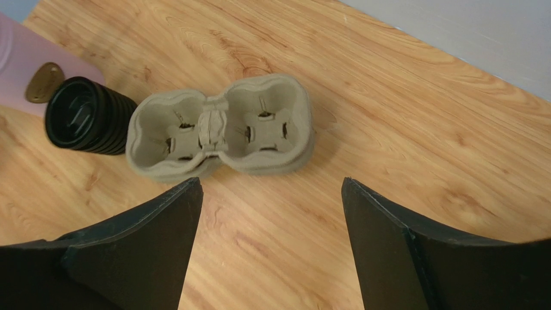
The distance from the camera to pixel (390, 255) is 88 millimetres.
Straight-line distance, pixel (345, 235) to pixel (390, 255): 257 millimetres.
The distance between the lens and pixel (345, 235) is 332 millimetres.
